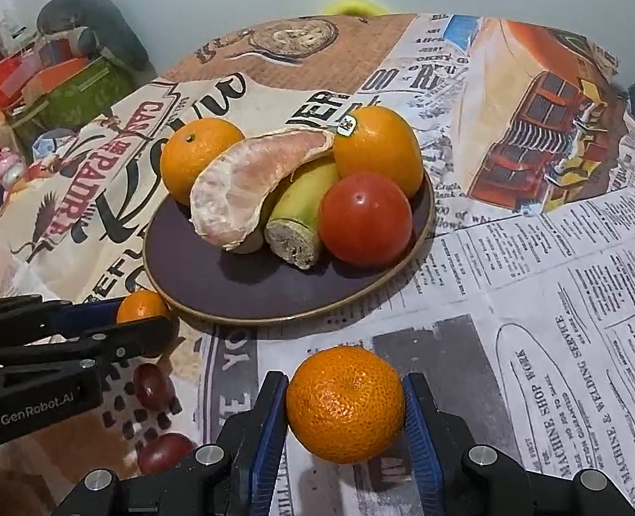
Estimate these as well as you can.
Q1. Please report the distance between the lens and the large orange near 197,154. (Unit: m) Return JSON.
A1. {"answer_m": 0.236}

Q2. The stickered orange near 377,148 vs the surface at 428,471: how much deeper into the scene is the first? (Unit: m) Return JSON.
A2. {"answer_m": 0.126}

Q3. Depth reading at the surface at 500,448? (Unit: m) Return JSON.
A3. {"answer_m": 0.133}

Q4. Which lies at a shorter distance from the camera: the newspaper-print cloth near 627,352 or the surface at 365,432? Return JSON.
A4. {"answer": "surface at 365,432"}

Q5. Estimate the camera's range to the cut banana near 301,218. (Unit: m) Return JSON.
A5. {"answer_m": 0.203}

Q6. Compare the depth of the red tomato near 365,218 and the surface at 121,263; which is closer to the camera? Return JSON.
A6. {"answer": "red tomato near 365,218"}

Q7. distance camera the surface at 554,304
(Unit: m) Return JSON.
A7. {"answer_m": 0.174}

